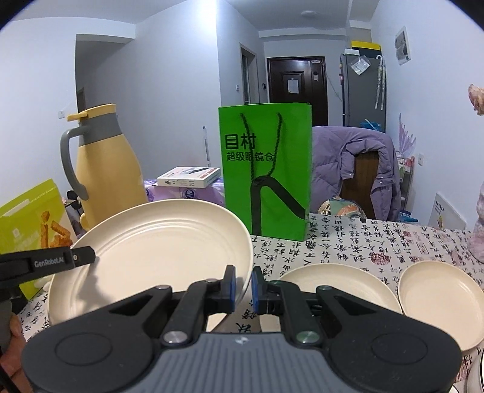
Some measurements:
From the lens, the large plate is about 8 inches away.
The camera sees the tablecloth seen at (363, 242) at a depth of 18 inches.
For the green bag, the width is 7 inches.
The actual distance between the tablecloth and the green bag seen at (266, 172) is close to 10 inches.
